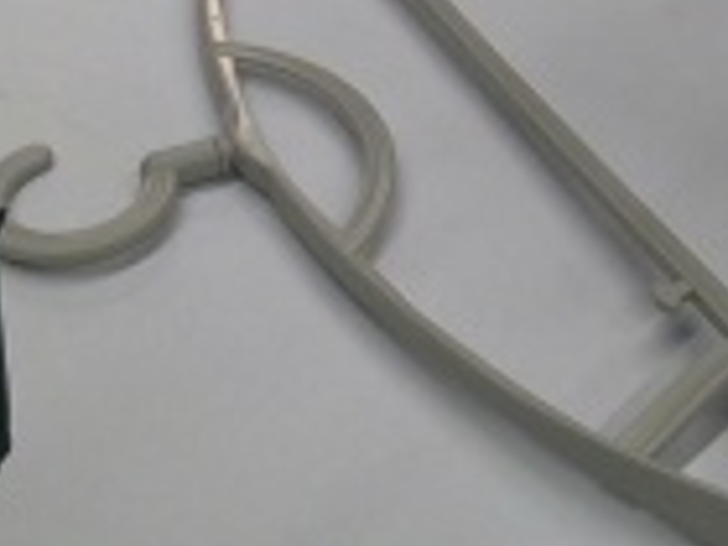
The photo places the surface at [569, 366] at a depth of 31.4 centimeters.
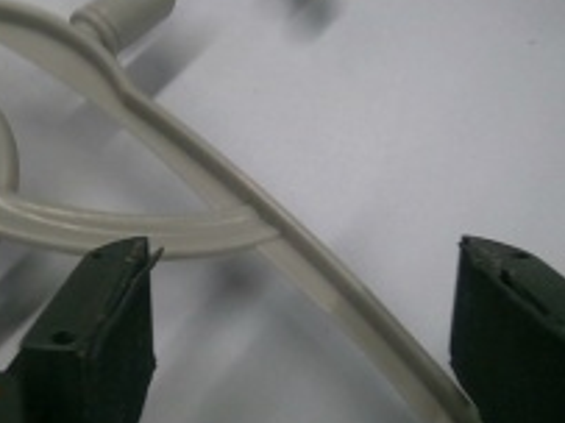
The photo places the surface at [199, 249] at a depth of 11.1 centimeters.
